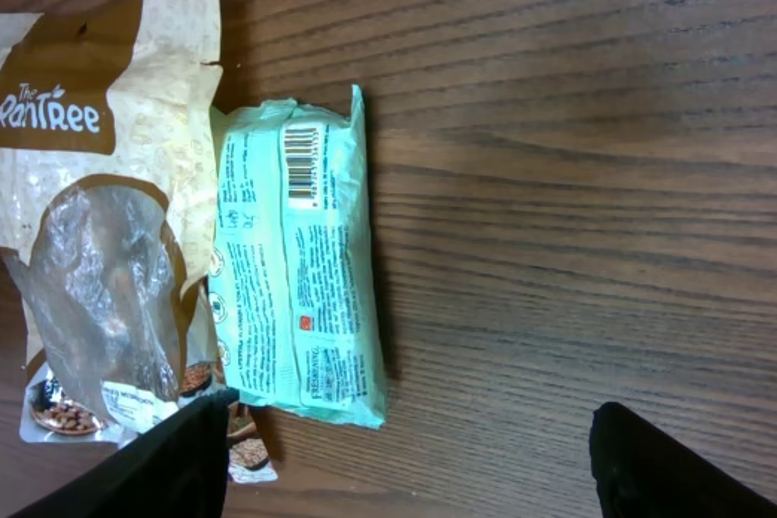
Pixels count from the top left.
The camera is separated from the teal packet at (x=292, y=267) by 17.9 cm.
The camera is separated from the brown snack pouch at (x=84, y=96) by 18.0 cm.
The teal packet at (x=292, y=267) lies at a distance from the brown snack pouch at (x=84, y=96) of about 10.2 cm.
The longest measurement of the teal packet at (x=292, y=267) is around 12.1 cm.
